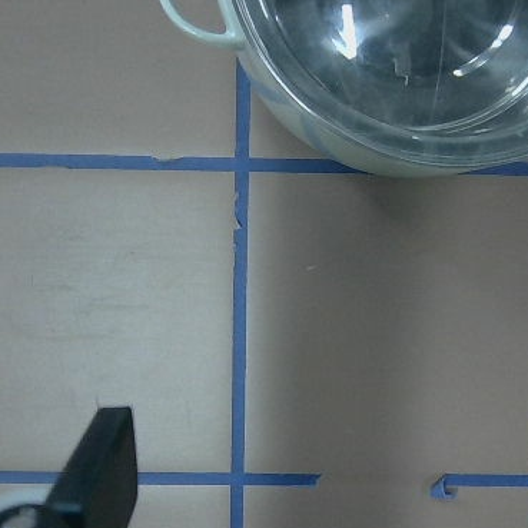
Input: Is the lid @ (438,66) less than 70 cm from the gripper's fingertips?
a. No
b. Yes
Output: b
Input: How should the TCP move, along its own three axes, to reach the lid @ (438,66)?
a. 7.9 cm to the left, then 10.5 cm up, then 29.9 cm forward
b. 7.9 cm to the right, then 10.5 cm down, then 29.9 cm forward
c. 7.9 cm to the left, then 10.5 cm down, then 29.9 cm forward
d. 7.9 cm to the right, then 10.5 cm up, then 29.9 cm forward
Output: d
